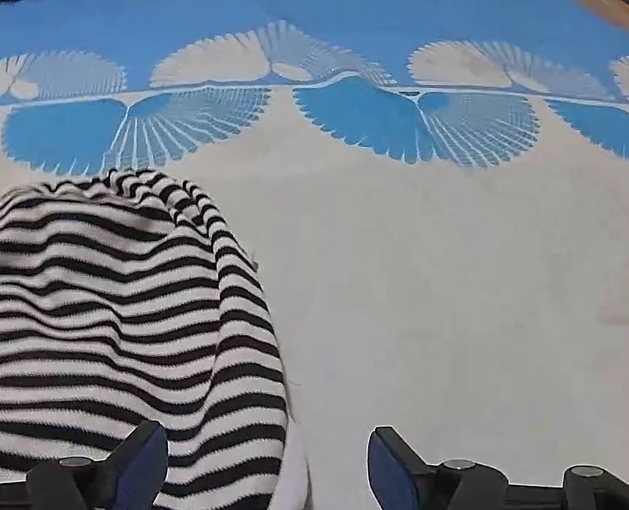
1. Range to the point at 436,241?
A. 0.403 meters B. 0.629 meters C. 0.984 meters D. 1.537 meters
A.
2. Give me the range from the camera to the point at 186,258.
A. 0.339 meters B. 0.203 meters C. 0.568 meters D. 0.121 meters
A.
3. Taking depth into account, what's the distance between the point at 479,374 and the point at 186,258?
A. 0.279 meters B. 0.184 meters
B.
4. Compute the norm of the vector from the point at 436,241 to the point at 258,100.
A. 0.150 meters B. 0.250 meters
B.
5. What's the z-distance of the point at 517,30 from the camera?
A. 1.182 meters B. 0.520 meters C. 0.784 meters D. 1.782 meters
C.
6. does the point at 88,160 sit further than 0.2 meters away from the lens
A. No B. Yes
B.
